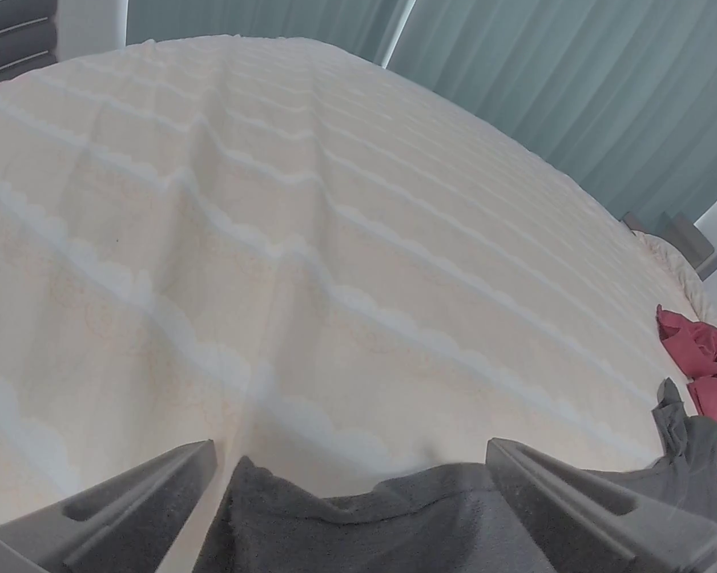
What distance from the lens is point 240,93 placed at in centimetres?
32.1

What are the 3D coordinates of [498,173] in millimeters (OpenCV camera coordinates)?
(254, -206, 496)

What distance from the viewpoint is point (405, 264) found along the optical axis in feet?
0.698

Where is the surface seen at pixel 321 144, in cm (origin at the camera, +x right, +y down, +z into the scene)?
(-3.7, -14.7, 28.8)

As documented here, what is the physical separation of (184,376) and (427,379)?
120 millimetres

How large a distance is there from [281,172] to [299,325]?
0.143 meters

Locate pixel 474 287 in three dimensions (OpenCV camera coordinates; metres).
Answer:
(0.092, 0.001, 0.227)

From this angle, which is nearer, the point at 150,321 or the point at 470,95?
the point at 150,321

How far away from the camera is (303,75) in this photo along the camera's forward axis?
47.3 cm

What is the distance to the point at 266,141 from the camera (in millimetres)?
256

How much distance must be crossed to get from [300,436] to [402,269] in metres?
0.132

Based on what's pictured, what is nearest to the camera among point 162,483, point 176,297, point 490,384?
point 162,483

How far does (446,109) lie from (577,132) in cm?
84.7

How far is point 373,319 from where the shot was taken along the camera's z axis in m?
0.168

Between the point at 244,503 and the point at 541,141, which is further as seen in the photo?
the point at 541,141

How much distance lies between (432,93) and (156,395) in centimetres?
109.4

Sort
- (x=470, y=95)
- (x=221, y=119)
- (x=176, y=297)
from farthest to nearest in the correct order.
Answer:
(x=470, y=95) → (x=221, y=119) → (x=176, y=297)

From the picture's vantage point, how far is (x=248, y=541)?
69 millimetres

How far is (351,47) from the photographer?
112.7 centimetres

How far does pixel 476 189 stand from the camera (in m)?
0.382

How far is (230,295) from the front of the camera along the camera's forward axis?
141mm

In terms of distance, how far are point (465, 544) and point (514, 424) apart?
0.286ft

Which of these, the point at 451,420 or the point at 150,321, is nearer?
the point at 150,321
